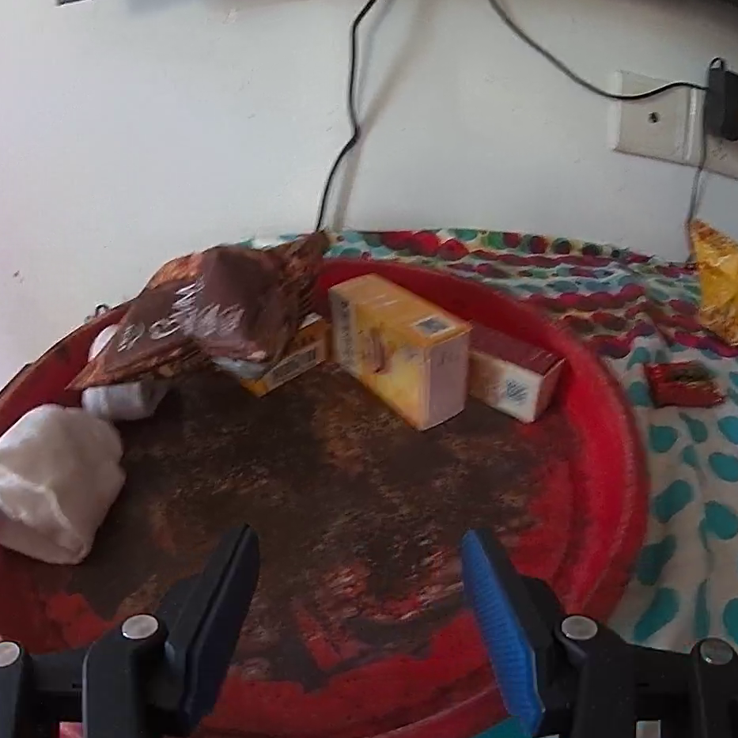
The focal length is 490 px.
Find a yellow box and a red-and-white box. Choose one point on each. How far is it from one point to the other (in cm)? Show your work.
Yellow box: at (398, 345), depth ≈ 23.4 cm
Red-and-white box: at (513, 372), depth ≈ 24.0 cm
Gap across the image ≈ 6.1 cm
Depth gap = 24.0 - 23.4 = 0.6 cm
Distance = √(gap across the image² + depth gap²) = √(6.1² + 0.6²) = 6.1 cm
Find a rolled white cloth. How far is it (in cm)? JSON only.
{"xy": [49, 488], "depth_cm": 16.2}
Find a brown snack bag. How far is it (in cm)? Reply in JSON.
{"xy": [210, 313], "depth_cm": 19.4}
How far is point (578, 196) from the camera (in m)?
0.422
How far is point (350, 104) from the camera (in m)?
0.399
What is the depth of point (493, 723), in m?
0.099
